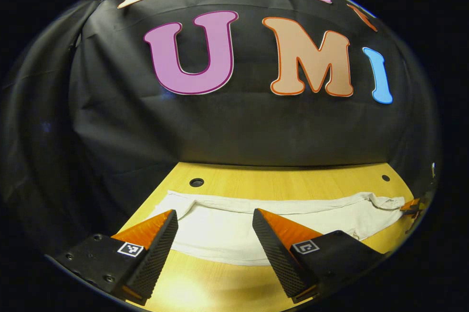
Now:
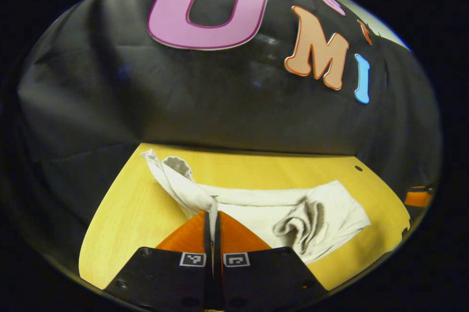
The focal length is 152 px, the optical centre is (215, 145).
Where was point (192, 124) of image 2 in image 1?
[211, 150]
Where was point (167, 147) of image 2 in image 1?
[198, 165]
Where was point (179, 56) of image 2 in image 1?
[186, 100]
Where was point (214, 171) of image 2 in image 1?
[228, 187]
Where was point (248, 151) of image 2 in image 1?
[265, 169]
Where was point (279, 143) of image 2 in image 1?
[292, 160]
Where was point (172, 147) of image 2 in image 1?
[202, 166]
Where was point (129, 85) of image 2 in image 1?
[159, 125]
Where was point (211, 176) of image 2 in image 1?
[223, 191]
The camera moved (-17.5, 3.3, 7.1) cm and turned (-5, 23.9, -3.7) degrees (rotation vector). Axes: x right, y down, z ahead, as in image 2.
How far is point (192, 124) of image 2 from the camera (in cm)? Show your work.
Same point in image 1: (211, 150)
Lens distortion: small
Corrected for the turn = (211, 150) rotated by (5, -23.9, 3.7) degrees = (143, 134)
Parallax in x = 143 - 192 = -49 px
Pixels from centre = 143 - 215 = -72 px
Depth = (focal length · move right - pixels from centre · move ahead) / parallax = (152 · (-17.5) - (-72) · 7.1) / (-49) = (-2660 - (-511.2)) / (-49) = -2148.8 / (-49) = 43.9 cm
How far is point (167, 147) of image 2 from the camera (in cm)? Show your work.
Same point in image 1: (198, 165)
Lens distortion: small
Corrected for the turn = (198, 165) rotated by (5, -23.9, 3.7) degrees = (126, 150)
Parallax in x = 126 - 167 = -41 px
Pixels from centre = 126 - 215 = -89 px
Depth = (focal length · move right - pixels from centre · move ahead) / parallax = (152 · (-17.5) - (-89) · 7.1) / (-41) = (-2660 - (-631.9)) / (-41) = -2028.1 / (-41) = 49.5 cm
